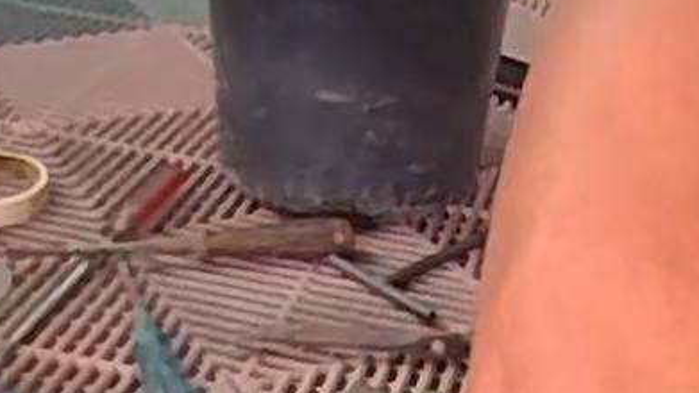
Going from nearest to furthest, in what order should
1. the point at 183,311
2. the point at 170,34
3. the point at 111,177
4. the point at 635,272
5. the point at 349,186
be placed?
1. the point at 635,272
2. the point at 183,311
3. the point at 349,186
4. the point at 111,177
5. the point at 170,34

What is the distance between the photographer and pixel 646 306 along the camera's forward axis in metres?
0.221

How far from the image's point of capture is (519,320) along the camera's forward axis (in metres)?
0.229

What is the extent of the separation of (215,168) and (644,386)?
2.748 ft

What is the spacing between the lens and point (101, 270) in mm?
877

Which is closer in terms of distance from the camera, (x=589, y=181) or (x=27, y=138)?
(x=589, y=181)

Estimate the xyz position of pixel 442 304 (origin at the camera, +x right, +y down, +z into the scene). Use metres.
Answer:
(0.063, 0.073, 0.852)

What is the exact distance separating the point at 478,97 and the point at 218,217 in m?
0.217

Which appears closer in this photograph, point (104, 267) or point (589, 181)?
point (589, 181)

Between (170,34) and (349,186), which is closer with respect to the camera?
(349,186)

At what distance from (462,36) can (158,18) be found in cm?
57.6

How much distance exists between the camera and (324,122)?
912mm

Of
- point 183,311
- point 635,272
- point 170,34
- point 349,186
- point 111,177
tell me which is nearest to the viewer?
point 635,272

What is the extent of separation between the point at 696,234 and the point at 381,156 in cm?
70.3

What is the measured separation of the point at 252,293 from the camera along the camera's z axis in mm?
848

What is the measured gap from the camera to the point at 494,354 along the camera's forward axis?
0.763 feet

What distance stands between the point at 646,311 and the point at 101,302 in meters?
0.660

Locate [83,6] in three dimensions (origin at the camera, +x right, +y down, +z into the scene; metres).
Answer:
(-0.297, -0.213, 1.430)

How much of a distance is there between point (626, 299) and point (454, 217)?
74.8cm

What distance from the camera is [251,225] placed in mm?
946

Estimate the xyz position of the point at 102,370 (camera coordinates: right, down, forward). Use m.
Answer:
(-0.148, 0.105, 0.773)

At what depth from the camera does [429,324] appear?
82.9cm

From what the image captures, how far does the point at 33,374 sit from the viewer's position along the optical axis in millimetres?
776
